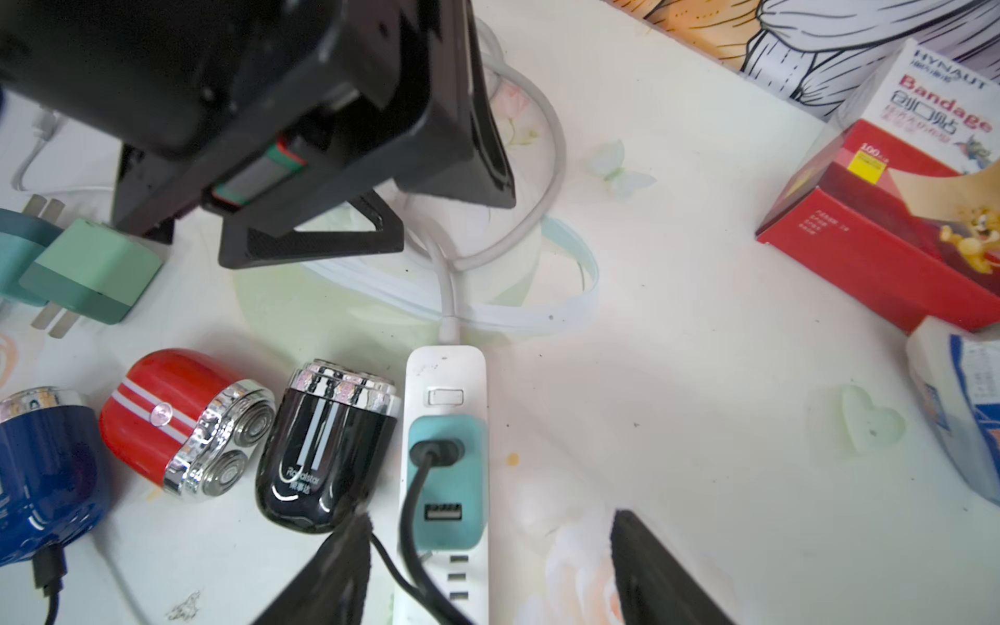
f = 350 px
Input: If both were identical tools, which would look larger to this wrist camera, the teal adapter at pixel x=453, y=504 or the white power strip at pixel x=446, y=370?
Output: the teal adapter
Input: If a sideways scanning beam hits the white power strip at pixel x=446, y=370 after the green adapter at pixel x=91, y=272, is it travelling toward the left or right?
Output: right
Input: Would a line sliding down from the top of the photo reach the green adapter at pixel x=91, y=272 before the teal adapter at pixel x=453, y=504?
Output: yes
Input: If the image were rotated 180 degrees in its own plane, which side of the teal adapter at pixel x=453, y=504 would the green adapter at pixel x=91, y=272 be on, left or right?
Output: right
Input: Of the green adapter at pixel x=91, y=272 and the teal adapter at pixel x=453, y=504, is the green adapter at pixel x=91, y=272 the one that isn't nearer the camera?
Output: yes
